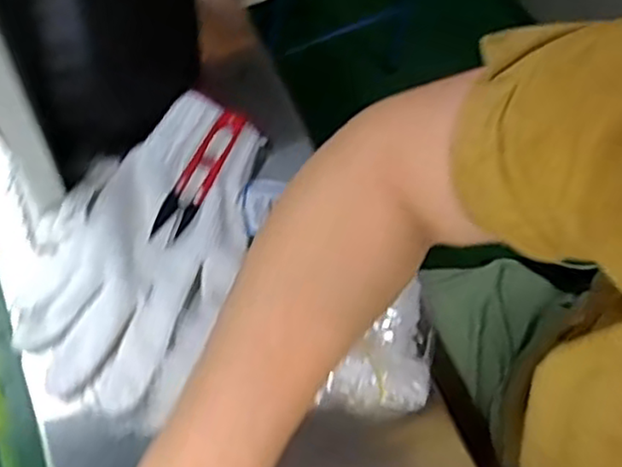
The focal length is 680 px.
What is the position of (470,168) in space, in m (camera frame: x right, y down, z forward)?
(0.063, -0.027, 0.290)

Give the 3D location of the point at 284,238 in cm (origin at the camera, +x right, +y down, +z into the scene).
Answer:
(-1.4, 0.2, 32.7)

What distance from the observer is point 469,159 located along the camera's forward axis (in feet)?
0.95

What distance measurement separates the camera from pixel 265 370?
0.32 m

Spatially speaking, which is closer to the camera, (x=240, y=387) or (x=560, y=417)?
(x=240, y=387)

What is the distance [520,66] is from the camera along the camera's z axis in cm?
28.5

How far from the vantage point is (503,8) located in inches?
70.54

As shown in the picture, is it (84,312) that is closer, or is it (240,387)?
(240,387)

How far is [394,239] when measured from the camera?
0.33m

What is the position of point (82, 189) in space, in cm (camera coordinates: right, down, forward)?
(-15.2, -2.8, 43.0)

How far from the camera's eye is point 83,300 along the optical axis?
41.7cm

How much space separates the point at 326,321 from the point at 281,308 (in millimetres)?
21

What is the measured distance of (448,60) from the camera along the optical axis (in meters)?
1.33

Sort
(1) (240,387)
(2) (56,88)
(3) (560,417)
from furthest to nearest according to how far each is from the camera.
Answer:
1. (2) (56,88)
2. (3) (560,417)
3. (1) (240,387)

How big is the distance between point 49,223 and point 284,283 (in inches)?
7.85

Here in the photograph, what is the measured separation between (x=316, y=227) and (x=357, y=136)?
0.167 feet

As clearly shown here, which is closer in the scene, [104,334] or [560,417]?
[560,417]

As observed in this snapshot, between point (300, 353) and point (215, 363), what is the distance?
39mm

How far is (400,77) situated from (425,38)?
82 millimetres

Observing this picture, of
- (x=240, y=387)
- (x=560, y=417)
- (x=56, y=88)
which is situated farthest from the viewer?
(x=56, y=88)

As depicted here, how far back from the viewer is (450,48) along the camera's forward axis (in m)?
1.32

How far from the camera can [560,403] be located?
0.35 m

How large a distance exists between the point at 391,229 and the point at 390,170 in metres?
0.03
